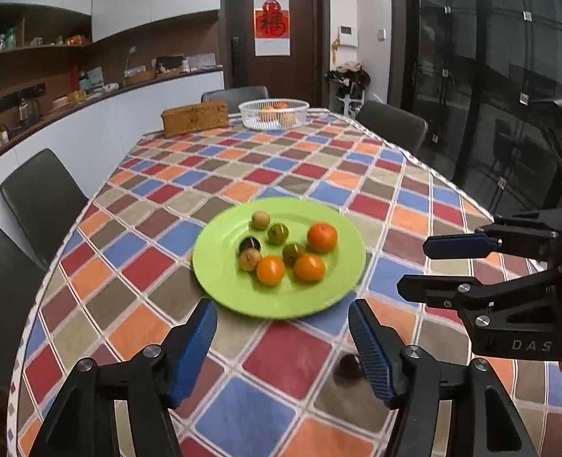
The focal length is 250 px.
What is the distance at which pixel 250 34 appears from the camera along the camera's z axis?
1.767 meters

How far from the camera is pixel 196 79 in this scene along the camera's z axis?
1567 millimetres

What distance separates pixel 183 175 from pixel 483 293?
58.7 centimetres

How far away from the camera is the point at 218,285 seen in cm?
26.8

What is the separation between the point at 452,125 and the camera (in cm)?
127.8

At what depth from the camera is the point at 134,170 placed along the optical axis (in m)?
0.611

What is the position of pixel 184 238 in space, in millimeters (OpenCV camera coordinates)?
(-148, 14, 362)

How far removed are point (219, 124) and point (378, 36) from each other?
1712 mm

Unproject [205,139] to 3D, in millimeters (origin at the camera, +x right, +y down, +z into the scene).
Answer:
(-249, -296, 768)

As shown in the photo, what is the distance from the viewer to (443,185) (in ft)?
1.643

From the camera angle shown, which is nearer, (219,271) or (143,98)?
(219,271)

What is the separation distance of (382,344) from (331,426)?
0.147 m

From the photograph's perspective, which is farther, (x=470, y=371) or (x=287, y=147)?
(x=287, y=147)

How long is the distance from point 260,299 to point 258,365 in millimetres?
71

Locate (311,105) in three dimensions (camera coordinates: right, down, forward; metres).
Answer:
(0.311, -1.266, 2.331)

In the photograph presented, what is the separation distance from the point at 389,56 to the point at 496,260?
6.217 feet

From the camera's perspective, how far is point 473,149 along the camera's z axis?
110.3 centimetres

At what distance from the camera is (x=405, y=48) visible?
136.3 cm

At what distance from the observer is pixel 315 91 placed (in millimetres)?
2218

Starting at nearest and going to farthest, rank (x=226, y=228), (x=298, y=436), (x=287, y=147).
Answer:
(x=298, y=436)
(x=226, y=228)
(x=287, y=147)

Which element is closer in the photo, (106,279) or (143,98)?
(106,279)

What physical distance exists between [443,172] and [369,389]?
1767 mm

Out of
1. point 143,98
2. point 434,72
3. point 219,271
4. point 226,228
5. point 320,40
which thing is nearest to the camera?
point 219,271
